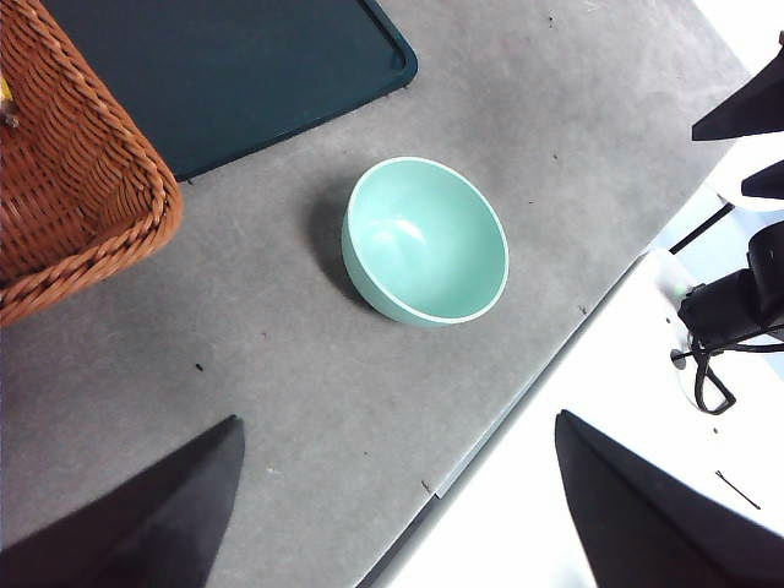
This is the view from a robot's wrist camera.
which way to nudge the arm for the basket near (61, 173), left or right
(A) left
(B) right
A
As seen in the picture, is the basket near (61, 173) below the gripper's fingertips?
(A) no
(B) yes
A
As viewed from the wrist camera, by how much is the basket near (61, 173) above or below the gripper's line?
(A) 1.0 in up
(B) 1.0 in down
A
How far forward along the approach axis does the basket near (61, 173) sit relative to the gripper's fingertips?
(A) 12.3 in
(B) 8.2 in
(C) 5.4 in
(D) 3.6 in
B
